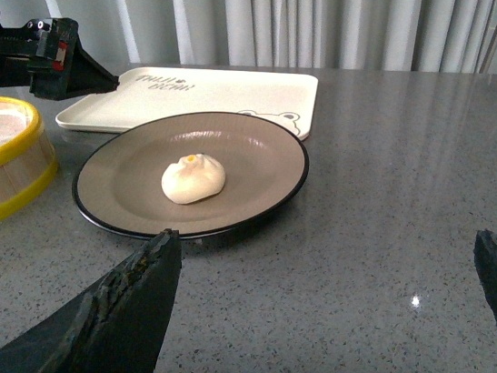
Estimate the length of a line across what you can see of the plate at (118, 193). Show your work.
Real size ≈ 21.4 cm
Edge pixels: (74, 194), (307, 158)
Size in the image = √((307 − 74)² + (194 − 158)²) = 236 px
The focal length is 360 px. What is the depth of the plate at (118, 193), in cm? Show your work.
Depth = focal length × real size ÷ size in the image = 360 × 21.4 ÷ 236 = 32.6 cm
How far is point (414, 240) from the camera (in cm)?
33.2
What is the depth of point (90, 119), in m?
0.55
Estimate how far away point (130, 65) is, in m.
0.80
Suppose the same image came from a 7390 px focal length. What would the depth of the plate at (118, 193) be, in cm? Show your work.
Depth = focal length × real size ÷ size in the image = 7390 × 21.4 ÷ 236 = 670.1 cm
